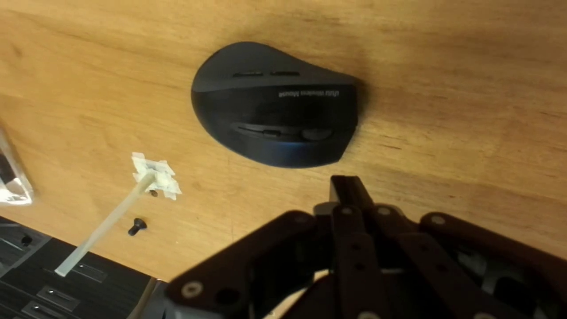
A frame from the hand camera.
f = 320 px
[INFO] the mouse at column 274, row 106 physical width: 6.1 centimeters
